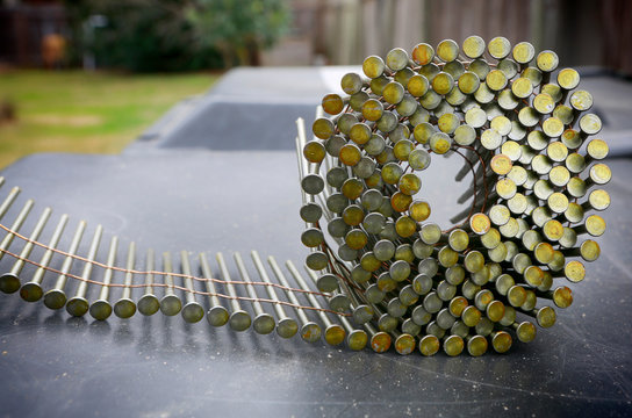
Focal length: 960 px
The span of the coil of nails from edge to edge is 0.105 metres.
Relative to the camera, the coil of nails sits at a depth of 0.308 metres.
